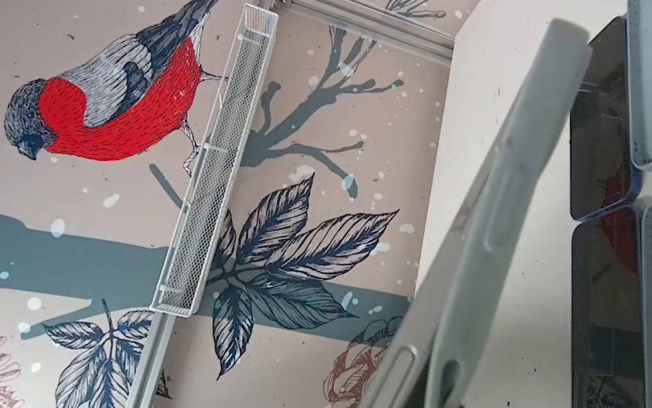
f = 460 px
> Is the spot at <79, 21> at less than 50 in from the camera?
Yes
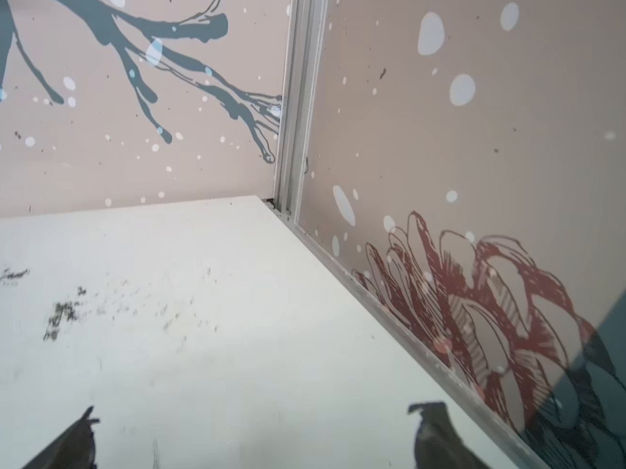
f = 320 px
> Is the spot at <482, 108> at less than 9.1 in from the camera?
No
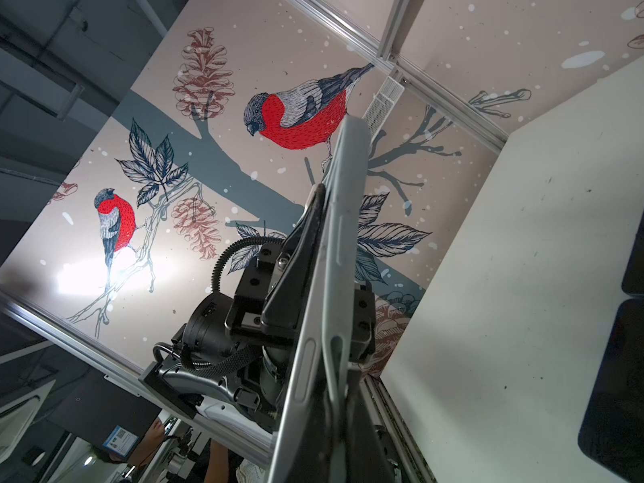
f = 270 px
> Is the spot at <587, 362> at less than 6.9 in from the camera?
No
